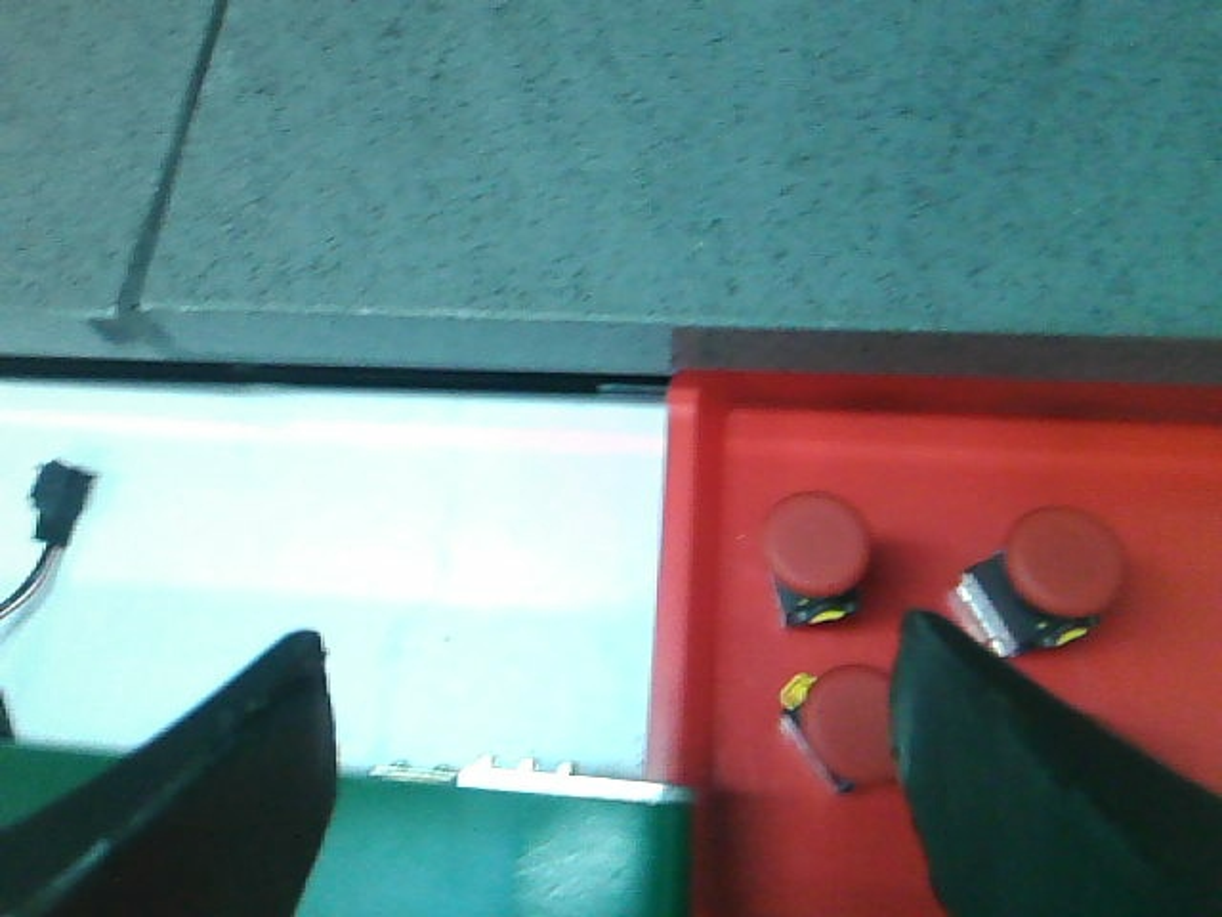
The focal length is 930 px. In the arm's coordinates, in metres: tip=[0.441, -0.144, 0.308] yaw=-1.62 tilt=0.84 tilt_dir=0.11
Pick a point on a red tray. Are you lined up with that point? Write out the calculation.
Red tray: pixel (1148, 459)
Where the gripper would land if it went straight down: (749, 835)
Error right in the picture ≈ 0.176 m
Error up in the picture ≈ 0.138 m
Picture right, in the arm's axes = (cos(yaw), sin(yaw)) = (cos(-1.62), sin(-1.62)) = (-0.049, -0.999)
Picture up, in the arm's axes = (-sin(yaw), cos(yaw)) = (0.999, -0.049)
Move = error right × picture right + error up × picture up = 0.176 × (-0.049, -0.999) + 0.138 × (0.999, -0.049) = (0.129, -0.183) m
Target = tip + move = (0.441, -0.144) + (0.129, -0.183) = (0.570, -0.327) m
Length of the move = √(0.129² + (-0.183)²) = 0.224 m
Lined up (within 0.02 m)? 0.224 ≥ 0.02, so no
